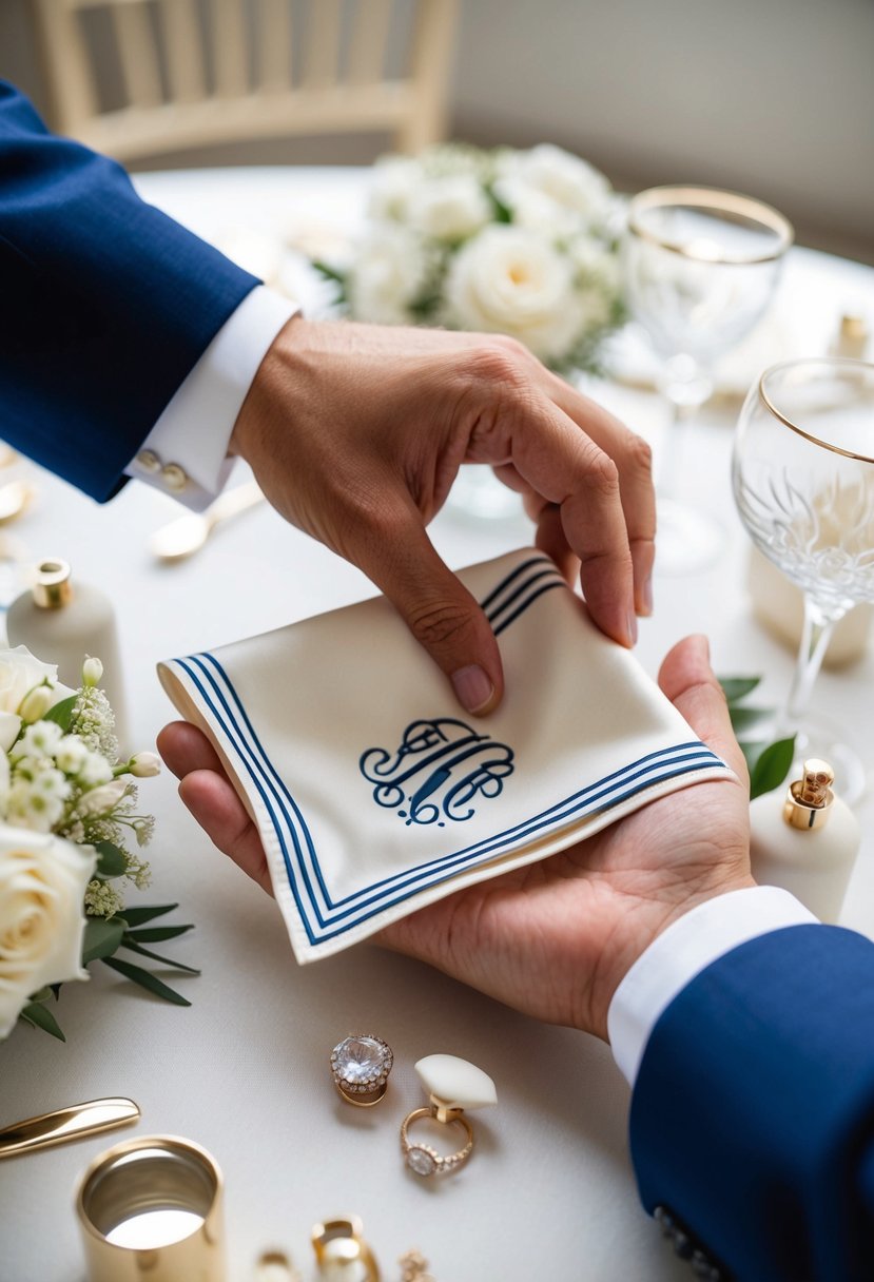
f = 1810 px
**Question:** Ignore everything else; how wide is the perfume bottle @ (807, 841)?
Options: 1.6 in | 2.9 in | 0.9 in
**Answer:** 1.6 in

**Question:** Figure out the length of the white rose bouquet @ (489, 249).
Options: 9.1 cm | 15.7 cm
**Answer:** 15.7 cm

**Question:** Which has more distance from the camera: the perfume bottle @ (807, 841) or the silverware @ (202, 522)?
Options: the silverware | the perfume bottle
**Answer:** the silverware

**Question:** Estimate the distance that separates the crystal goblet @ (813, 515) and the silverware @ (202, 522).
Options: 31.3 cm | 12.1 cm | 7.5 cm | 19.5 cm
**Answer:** 31.3 cm

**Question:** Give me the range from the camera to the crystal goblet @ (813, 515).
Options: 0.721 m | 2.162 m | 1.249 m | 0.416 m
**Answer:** 0.721 m

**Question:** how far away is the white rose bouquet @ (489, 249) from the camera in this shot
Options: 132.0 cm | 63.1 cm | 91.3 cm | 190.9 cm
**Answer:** 91.3 cm

